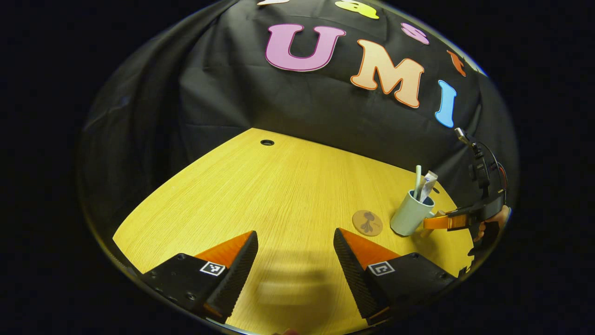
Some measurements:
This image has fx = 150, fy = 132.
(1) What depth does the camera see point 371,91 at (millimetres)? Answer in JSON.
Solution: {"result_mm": 447}
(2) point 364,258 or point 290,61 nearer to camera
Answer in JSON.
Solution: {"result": "point 364,258"}
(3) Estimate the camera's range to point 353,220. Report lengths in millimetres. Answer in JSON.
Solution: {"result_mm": 307}
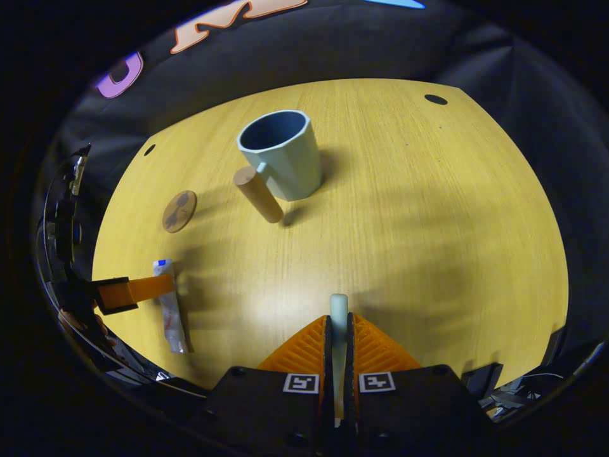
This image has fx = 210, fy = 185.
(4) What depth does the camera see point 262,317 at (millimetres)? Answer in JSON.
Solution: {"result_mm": 208}
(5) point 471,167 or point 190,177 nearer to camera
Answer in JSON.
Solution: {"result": "point 471,167"}
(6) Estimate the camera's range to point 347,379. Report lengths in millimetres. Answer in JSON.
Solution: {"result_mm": 62}
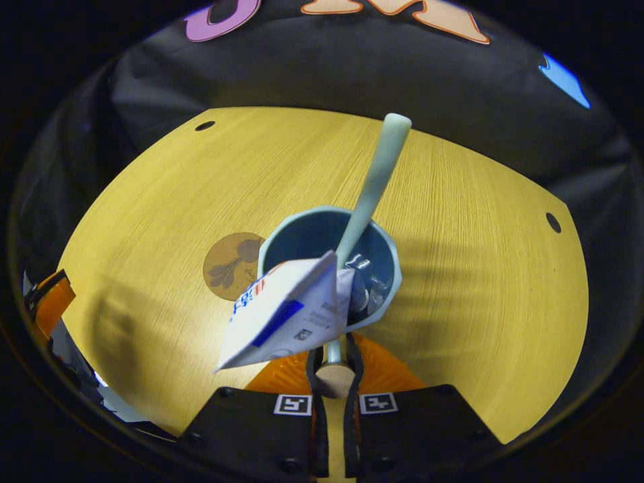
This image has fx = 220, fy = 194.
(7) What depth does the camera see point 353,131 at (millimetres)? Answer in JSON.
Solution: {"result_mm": 345}
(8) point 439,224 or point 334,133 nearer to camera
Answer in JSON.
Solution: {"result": "point 439,224"}
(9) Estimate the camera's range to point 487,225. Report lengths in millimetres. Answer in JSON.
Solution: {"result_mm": 232}
